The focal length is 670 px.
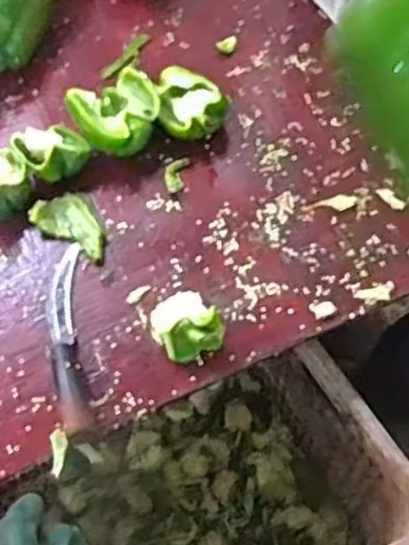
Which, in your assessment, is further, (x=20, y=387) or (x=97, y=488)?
(x=97, y=488)

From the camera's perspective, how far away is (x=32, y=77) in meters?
0.785

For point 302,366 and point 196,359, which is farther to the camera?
point 302,366

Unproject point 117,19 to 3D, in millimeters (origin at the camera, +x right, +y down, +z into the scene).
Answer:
(-103, -297, 825)

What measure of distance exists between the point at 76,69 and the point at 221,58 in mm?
165

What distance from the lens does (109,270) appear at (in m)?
0.645

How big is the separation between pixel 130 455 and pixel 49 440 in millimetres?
288

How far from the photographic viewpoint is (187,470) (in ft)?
2.661

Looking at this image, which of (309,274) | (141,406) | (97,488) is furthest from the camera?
(97,488)

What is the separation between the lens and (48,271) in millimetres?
649

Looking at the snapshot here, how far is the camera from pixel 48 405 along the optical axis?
578mm

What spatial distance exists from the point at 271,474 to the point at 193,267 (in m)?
0.330

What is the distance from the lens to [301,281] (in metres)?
0.632

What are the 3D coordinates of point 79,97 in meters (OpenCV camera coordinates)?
(-0.123, -0.171, 0.679)

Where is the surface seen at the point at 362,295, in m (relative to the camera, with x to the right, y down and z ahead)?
(0.146, 0.022, 0.621)

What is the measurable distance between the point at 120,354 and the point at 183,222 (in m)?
0.150

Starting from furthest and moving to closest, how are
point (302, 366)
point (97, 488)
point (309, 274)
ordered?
1. point (97, 488)
2. point (302, 366)
3. point (309, 274)

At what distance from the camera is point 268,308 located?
619mm

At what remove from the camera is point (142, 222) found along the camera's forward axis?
0.669 metres

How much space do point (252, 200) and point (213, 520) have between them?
0.382 meters

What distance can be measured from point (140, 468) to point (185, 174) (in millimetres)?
370

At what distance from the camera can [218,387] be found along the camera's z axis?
0.893 m
